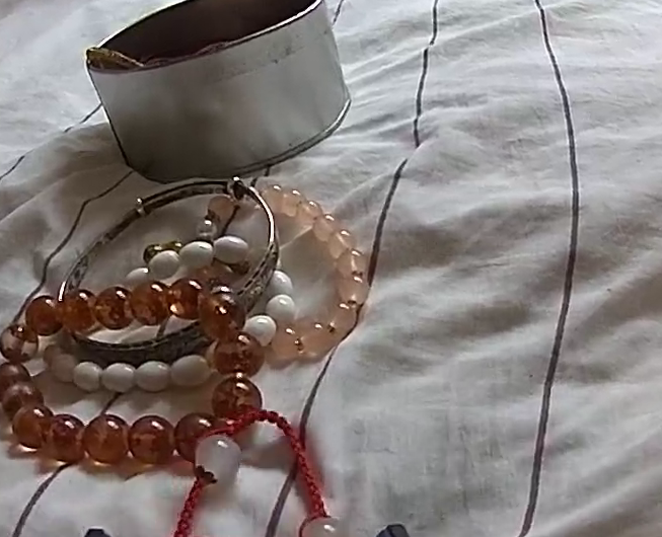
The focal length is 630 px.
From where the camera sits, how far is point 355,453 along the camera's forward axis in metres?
0.13

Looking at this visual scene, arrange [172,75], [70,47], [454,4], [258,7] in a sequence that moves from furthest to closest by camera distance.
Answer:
[70,47], [454,4], [258,7], [172,75]

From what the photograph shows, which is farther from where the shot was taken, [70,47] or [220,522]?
[70,47]

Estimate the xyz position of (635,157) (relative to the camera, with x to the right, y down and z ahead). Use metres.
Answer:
(0.097, -0.039, 0.181)

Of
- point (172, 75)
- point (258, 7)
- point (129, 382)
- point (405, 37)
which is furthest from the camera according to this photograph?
point (405, 37)

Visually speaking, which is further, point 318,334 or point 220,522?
point 318,334

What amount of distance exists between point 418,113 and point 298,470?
0.481 ft

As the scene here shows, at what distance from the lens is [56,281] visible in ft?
0.61

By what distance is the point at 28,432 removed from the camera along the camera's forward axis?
0.14 meters

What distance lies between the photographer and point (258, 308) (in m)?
0.17

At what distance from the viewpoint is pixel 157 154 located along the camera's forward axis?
8.81 inches

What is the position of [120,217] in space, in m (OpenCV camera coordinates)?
(-0.070, -0.019, 0.202)

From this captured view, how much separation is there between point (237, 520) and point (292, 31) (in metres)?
0.16

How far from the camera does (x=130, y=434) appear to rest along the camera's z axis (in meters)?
0.14

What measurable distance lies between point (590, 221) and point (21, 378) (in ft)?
0.54

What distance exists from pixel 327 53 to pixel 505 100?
6.8 centimetres

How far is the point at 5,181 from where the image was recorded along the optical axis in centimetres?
22.2

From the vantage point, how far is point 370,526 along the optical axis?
0.12 m

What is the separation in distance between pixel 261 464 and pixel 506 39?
224 mm

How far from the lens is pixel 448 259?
6.62 inches

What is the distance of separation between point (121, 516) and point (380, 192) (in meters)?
0.12

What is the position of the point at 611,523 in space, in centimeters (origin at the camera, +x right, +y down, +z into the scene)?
(5.6, 4.6, 10.6)

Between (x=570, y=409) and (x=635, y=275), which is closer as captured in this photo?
(x=570, y=409)
